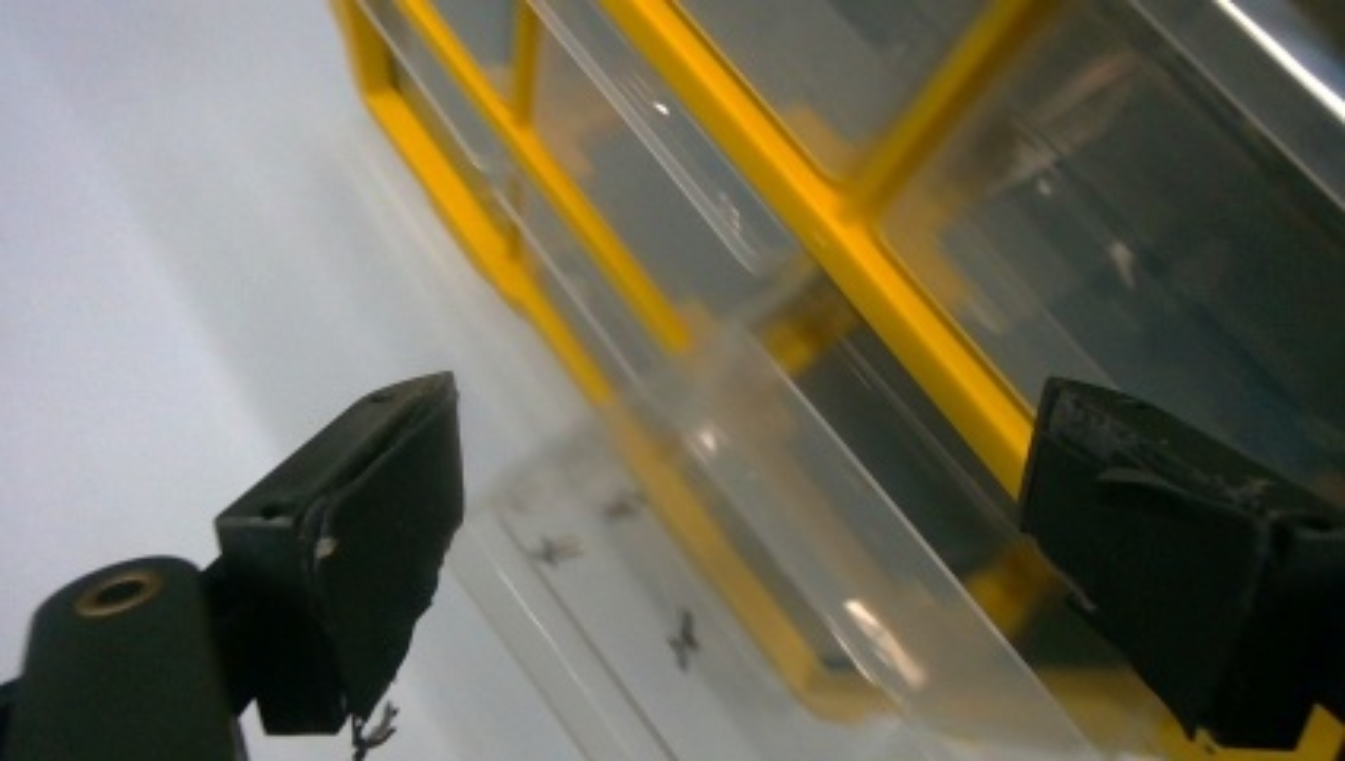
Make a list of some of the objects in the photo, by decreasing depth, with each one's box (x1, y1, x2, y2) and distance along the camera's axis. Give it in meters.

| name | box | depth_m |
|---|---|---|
| small black part | [669, 609, 701, 672] | 0.317 |
| clear plastic drawer | [362, 0, 514, 187] | 0.283 |
| clear plastic drawer | [517, 181, 663, 387] | 0.265 |
| clear plastic drawer | [533, 0, 799, 320] | 0.207 |
| clear plastic drawer | [676, 0, 987, 178] | 0.138 |
| small black part | [1021, 377, 1345, 748] | 0.075 |
| small black part | [209, 374, 463, 736] | 0.075 |
| small black part | [3, 558, 244, 761] | 0.063 |

